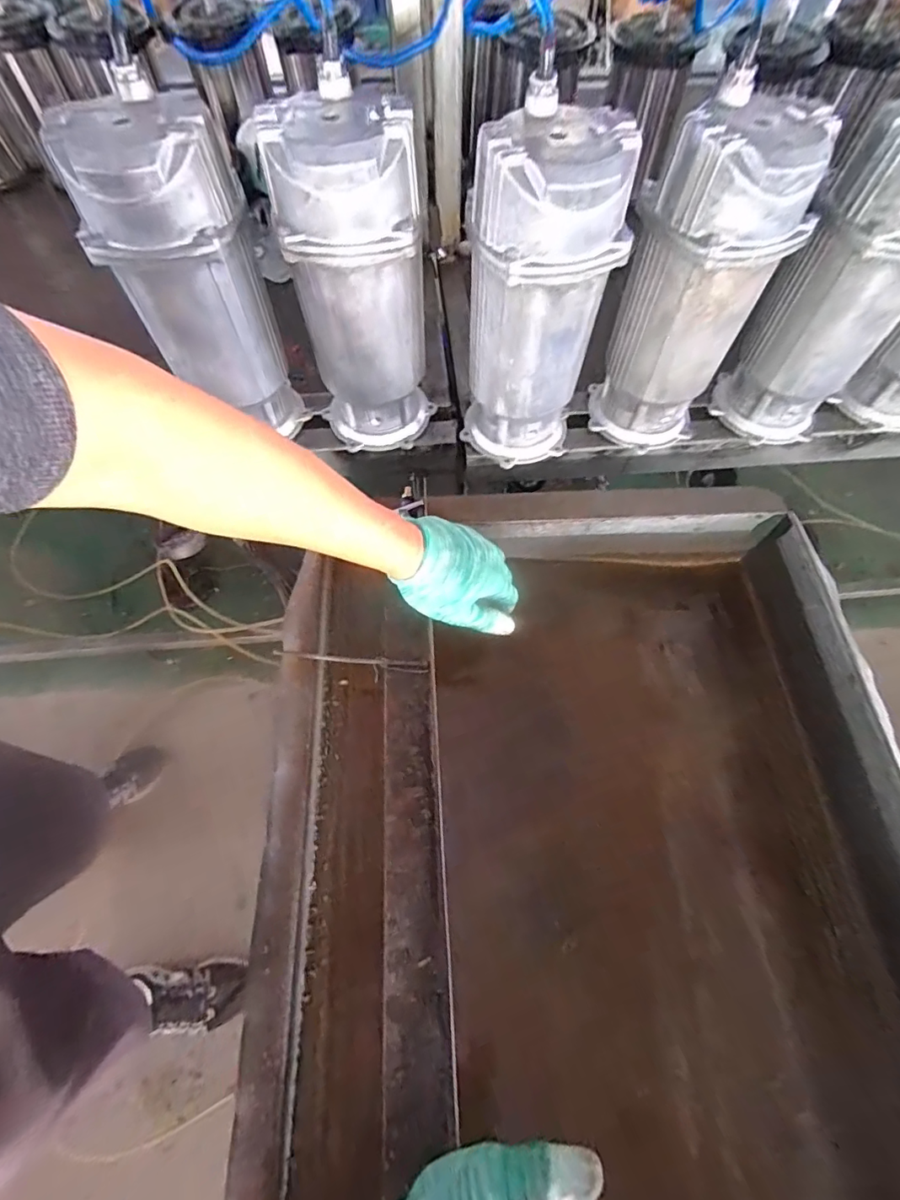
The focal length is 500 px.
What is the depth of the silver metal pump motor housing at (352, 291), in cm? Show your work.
Endpoints: (332, 100), (361, 449)
True size ≈ 35.7 cm
Size in pixels = sqrt((361 - 332)^2 + (449 - 100)^2) = 350 px
Distance = focal length * true size / size in pixels = 500 * 35.7 / 350 = 51.0 cm
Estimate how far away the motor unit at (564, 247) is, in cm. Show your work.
Endpoints: (554, 76), (525, 463)
True size ≈ 39.0 cm
Size in pixels = sqrt((554 - 525)^2 + (463 - 76)^2) = 388 px
Distance = focal length * true size / size in pixels = 500 * 39.0 / 388 = 50.3 cm
